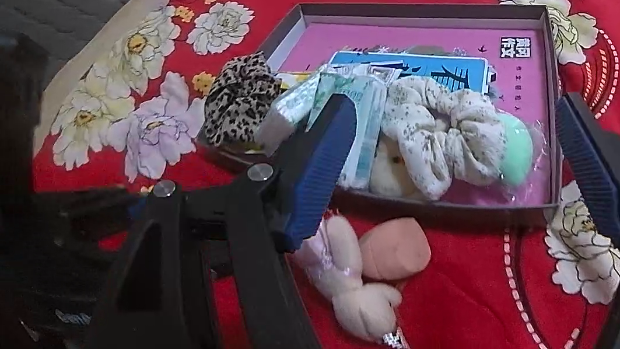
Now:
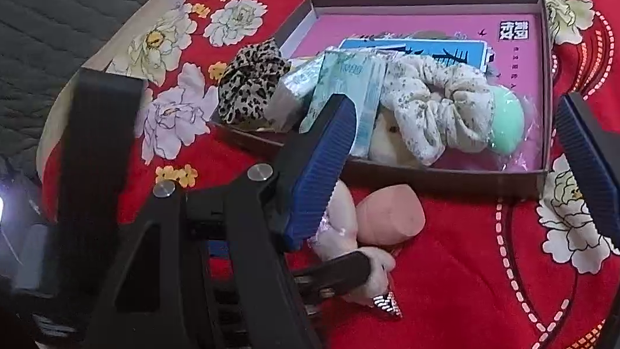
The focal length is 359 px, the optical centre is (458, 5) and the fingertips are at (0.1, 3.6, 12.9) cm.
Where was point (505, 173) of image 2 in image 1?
[515, 207]
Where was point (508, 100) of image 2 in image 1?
[517, 129]
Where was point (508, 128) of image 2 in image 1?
[517, 158]
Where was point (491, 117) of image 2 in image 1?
[503, 151]
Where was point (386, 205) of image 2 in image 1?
[391, 241]
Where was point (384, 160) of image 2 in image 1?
[387, 193]
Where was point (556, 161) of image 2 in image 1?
[564, 189]
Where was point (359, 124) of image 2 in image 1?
[359, 153]
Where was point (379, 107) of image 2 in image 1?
[380, 135]
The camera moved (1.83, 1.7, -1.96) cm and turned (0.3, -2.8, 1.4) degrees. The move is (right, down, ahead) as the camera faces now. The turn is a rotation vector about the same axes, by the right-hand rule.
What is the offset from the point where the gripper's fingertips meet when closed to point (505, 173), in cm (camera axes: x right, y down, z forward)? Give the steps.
Same point in image 1: (515, 207)
Lens distortion: too large to triangulate
Depth by eye ≈ 21.0 cm
Right of the camera ≈ 3.0 cm
Down from the camera ≈ 10.7 cm
Offset = (right, down, depth) - fingertips = (3.0, 10.7, 21.0) - (0.1, 3.6, 12.9) = (2.9, 7.1, 8.1) cm
Between the fingers? no
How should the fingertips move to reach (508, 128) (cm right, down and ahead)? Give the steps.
Same point in image 1: (517, 158)
Lens distortion: too large to triangulate
Depth by eye ≈ 23.4 cm
Right of the camera ≈ 3.4 cm
Down from the camera ≈ 8.4 cm
Offset = (right, down, depth) - fingertips = (3.4, 8.4, 23.4) - (0.1, 3.6, 12.9) = (3.3, 4.8, 10.5) cm
Between the fingers? no
